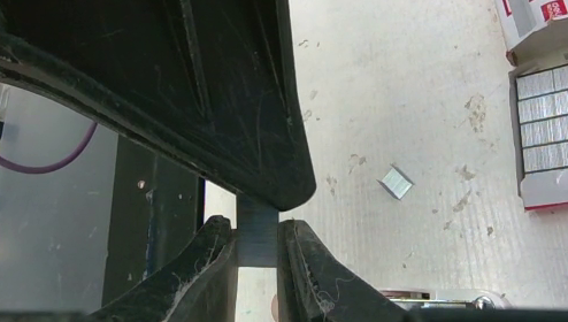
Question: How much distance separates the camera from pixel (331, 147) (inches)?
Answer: Roughly 13.3in from the viewpoint.

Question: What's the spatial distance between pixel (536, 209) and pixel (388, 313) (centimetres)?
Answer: Roughly 18.6cm.

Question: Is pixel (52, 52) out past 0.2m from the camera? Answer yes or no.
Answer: no

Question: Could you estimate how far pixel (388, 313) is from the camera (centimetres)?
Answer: 7.7cm, roughly.

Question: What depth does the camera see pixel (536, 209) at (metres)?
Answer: 0.233m, roughly.

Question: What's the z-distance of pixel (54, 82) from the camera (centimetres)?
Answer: It's roughly 10.3cm from the lens.

